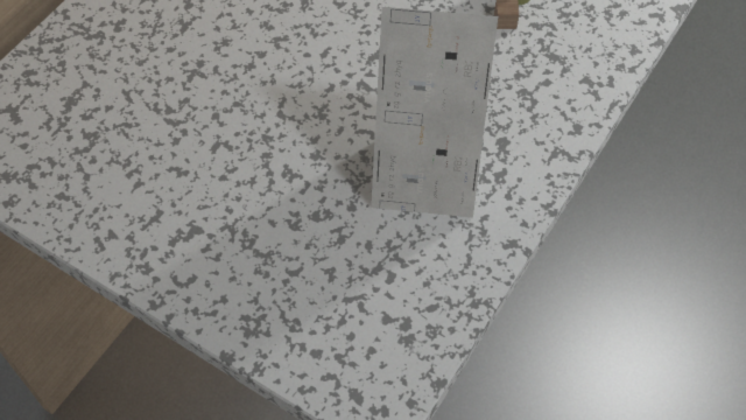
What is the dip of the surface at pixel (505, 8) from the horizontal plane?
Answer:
Approximately 2 deg
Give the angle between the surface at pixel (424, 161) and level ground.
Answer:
Approximately 67 deg
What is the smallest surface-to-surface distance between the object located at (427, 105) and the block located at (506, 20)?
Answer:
Approximately 6.3 in
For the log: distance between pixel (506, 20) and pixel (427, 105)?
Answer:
Approximately 9.2 in
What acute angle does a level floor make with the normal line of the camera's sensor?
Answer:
Approximately 59 deg
